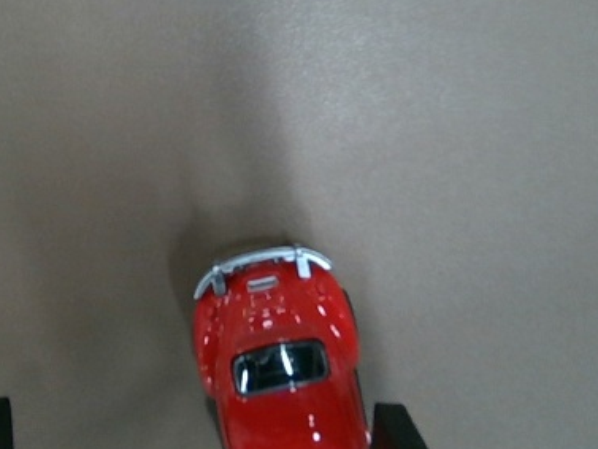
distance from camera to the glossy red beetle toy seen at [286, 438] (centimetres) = 15.4
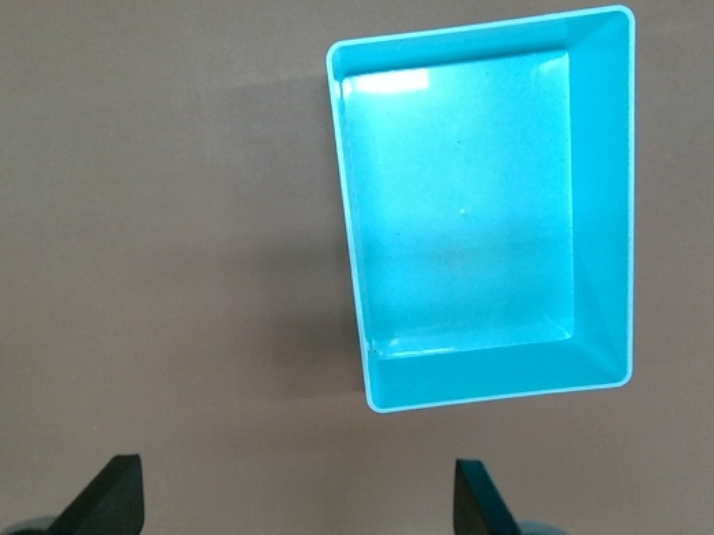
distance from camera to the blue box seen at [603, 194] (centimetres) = 47.7
